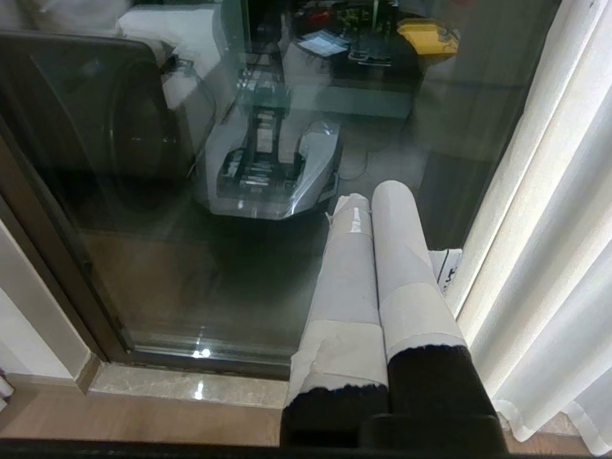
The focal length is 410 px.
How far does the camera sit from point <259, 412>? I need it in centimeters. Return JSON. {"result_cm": 118.8}
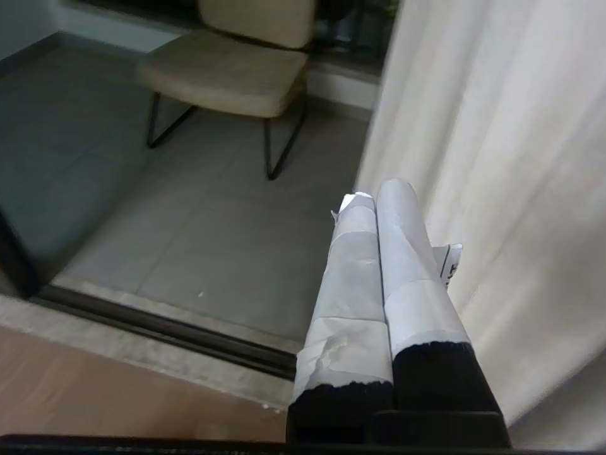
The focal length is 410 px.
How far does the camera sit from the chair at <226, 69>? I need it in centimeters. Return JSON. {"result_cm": 176.7}
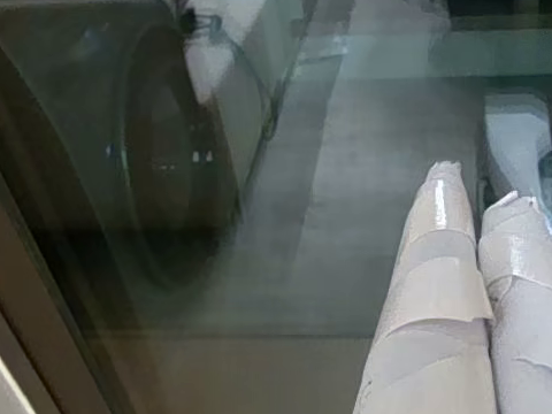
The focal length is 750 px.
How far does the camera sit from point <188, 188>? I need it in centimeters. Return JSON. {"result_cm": 83.5}
